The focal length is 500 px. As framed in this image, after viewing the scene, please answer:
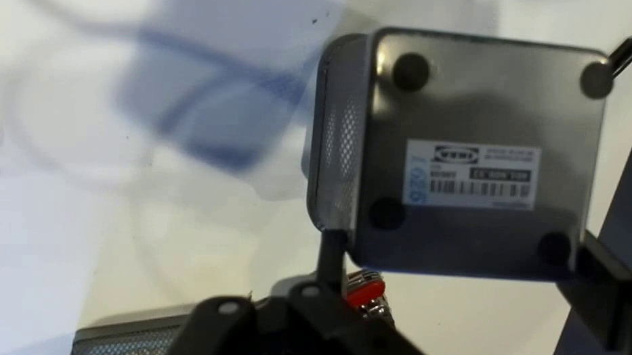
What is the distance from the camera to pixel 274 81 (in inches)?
9.50

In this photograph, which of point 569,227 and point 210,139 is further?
point 210,139

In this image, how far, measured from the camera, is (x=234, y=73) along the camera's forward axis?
0.23m

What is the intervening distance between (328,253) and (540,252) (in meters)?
0.06

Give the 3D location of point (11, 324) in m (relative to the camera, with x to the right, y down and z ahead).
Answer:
(-0.159, 0.078, 0.275)

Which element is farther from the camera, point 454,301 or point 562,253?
point 454,301

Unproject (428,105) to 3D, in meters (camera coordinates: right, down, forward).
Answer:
(0.031, -0.020, 0.135)

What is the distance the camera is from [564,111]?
0.449 feet

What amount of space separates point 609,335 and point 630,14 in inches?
9.53

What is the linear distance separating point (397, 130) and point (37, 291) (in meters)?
0.22

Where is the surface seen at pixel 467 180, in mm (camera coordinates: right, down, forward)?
(43, 1, 138)

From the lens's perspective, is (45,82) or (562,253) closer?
(562,253)

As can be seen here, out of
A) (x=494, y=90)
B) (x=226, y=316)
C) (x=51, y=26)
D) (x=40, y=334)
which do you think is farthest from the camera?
(x=40, y=334)

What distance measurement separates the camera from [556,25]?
0.900 feet

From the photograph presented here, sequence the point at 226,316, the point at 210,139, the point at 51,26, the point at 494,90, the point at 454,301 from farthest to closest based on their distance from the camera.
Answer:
the point at 454,301
the point at 210,139
the point at 51,26
the point at 494,90
the point at 226,316

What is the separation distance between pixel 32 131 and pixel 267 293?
0.537 ft

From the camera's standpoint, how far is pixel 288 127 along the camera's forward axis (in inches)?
10.17

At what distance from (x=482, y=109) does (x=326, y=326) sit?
7.4 centimetres

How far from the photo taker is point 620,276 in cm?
12.0

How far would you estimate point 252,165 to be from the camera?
26.4 cm

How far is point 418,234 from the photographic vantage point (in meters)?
0.14

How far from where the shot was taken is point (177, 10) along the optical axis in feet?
0.69
